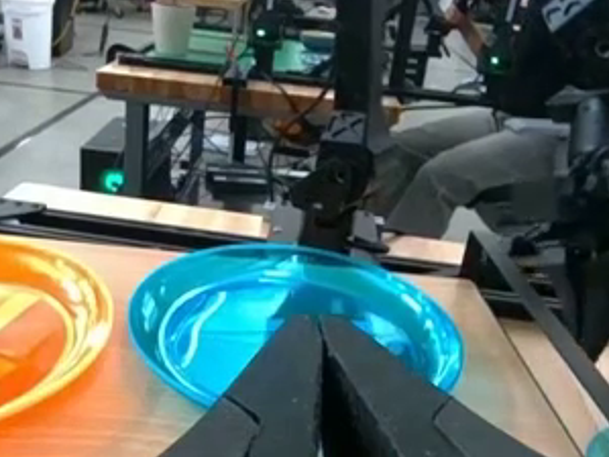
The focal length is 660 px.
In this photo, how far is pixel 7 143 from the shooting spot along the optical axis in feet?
11.734

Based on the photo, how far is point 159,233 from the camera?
2.380 feet

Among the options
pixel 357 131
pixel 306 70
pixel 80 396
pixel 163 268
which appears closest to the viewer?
pixel 80 396

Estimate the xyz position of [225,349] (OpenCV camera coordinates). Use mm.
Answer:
(-39, 59, 319)

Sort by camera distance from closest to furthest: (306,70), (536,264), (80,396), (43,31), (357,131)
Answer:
(80,396) < (536,264) < (357,131) < (306,70) < (43,31)

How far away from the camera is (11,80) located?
4.879m

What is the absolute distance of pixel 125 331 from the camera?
0.313 metres

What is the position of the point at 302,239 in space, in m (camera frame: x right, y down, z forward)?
(-0.003, 0.011, 0.692)

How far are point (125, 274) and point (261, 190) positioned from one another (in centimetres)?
245.8

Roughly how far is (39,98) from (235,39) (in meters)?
3.154

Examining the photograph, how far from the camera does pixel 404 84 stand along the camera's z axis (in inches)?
73.54

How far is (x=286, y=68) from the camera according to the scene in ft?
5.710

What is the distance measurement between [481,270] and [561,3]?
0.220 m

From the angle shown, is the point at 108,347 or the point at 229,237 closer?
the point at 108,347

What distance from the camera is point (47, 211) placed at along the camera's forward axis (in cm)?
73.3

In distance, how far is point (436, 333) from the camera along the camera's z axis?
32.8cm

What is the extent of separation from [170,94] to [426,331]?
1433 millimetres

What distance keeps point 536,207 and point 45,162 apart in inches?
129.39

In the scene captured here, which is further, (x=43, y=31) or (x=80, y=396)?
(x=43, y=31)

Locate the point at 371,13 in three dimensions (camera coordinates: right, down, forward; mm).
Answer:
(57, -185, 571)

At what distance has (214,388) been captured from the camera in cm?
28.0

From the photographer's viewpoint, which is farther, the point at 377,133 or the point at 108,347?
the point at 377,133
